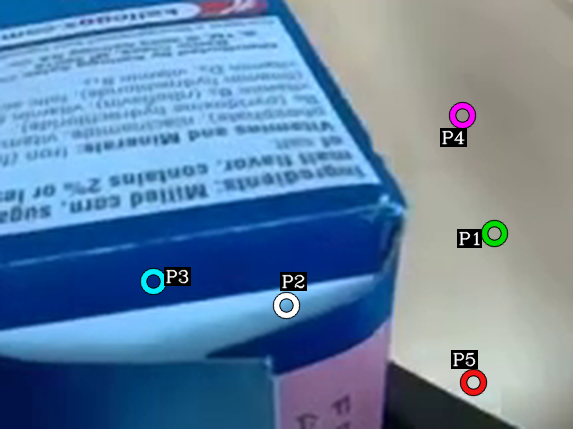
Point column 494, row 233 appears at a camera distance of 9.4 in.
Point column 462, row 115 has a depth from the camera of 8.8 in.
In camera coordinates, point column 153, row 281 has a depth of 2.3 in.
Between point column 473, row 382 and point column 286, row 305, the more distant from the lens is point column 473, row 382.
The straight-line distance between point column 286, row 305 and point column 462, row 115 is 6.7 in.
